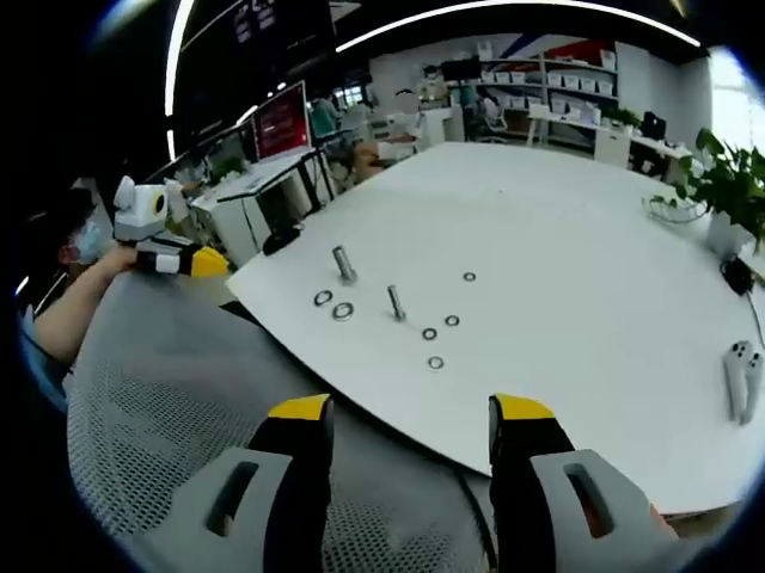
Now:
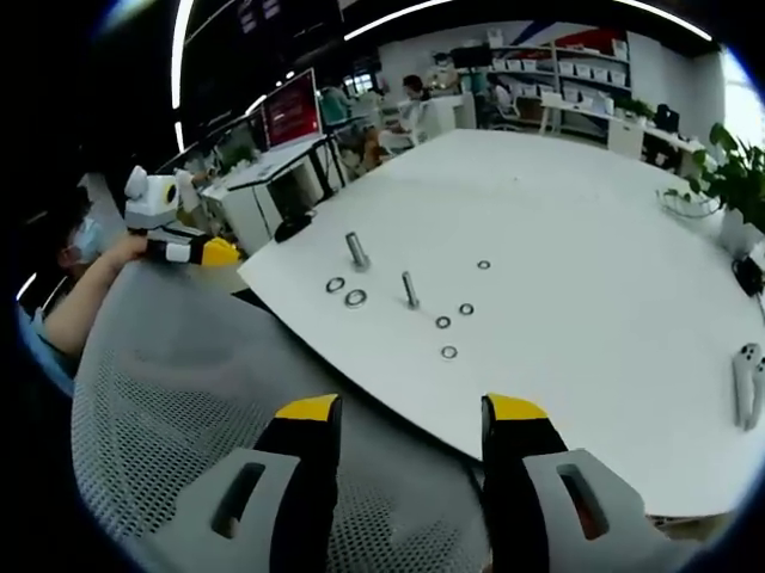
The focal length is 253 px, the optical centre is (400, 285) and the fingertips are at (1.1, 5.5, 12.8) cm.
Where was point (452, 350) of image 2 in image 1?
[439, 361]
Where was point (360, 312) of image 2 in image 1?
[347, 324]
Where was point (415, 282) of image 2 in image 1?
[401, 295]
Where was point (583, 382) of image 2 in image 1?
[573, 388]
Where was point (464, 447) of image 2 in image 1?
[455, 456]
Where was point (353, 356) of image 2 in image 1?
[341, 368]
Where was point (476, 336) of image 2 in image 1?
[463, 346]
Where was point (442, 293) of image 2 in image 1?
[429, 305]
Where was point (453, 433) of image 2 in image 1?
[443, 443]
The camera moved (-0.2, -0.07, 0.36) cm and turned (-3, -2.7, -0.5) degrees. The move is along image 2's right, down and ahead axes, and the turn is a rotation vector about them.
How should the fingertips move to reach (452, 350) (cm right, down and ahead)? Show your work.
Same point in image 1: (439, 361)
Lens distortion: small
Without the rotation = (439, 361) rotated by (3, 2.7, 0.5) degrees = (450, 348)
Parallax in x = 450 - 452 = -2 px, too small to triangulate
Depth ≈ 28.8 cm
Right of the camera ≈ 6.2 cm
Down from the camera ≈ 7.7 cm
From the fingertips = (right, down, depth) - fingertips = (6.2, 7.7, 28.8) - (1.1, 5.5, 12.8) = (5.1, 2.2, 16.0) cm
Between the fingers? no
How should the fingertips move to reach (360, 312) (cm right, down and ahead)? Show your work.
Same point in image 1: (347, 324)
Lens distortion: small
Without the rotation = (347, 324) rotated by (3, 2.7, 0.5) degrees = (359, 310)
Parallax in y = 310 - 312 = -2 px, too small to triangulate
Depth ≈ 36.6 cm
Right of the camera = (x - centre x) · depth / focal length = (360 - 400) · 36.6 / 253 = -5.8 cm
Down from the camera = (y - centre y) · depth / focal length = (312 - 285) · 36.6 / 253 = 3.9 cm
From the fingertips = (right, down, depth) - fingertips = (-5.8, 3.9, 36.6) - (1.1, 5.5, 12.8) = (-6.9, -1.6, 23.8) cm
Between the fingers? no
